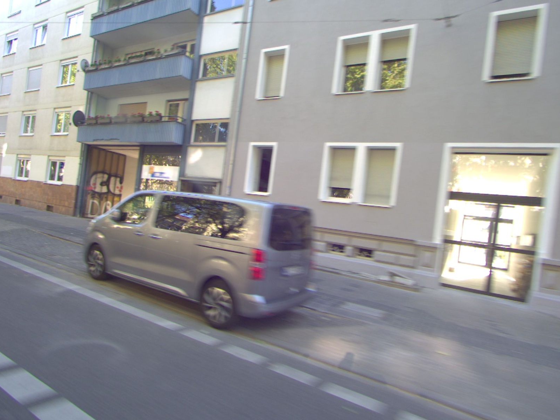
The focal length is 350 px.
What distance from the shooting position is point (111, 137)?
648 inches

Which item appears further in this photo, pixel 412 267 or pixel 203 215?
pixel 412 267

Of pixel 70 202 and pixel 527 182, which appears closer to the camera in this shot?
pixel 527 182

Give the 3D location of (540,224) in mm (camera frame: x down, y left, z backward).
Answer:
(396, -7131, -9577)

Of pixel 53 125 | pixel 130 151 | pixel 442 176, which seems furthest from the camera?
pixel 53 125

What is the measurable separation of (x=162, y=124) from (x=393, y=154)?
9.57 metres

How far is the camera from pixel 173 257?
540 cm

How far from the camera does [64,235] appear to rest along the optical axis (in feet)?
38.4

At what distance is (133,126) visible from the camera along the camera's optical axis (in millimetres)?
15659

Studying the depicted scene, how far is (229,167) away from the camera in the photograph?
13133mm

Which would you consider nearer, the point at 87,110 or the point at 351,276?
the point at 351,276

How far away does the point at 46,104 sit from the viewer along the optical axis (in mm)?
20860

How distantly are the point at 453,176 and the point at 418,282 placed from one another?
3.95 m

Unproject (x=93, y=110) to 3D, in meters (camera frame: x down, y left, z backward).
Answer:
(-5.17, 10.06, -18.58)

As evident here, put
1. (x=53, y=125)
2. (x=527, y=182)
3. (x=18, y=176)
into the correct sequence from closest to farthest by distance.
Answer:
(x=527, y=182)
(x=53, y=125)
(x=18, y=176)

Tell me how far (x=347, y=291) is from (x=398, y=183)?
11.9 ft

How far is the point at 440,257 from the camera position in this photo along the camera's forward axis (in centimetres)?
941

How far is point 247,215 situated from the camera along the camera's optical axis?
15.7 ft

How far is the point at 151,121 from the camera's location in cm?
1500

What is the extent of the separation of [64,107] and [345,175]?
17.4 m

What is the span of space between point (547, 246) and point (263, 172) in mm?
9490

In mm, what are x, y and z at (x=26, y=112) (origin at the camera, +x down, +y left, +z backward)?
(-6071, 16450, -22310)

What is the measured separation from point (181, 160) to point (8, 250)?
723cm
